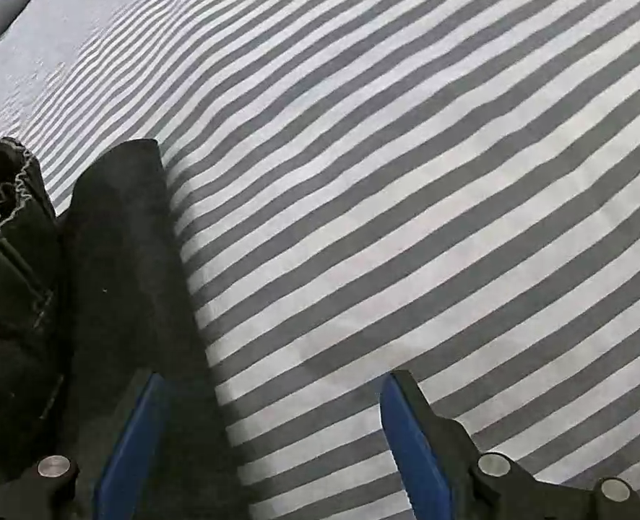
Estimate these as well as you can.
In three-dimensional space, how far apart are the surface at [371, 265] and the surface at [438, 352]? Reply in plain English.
~1.6 inches
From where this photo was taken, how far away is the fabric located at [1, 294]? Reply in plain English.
It's about 5.8 inches away.
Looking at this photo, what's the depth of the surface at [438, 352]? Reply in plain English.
About 5.6 inches.
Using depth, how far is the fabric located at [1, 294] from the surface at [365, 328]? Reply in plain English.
Just about 5.8 inches.
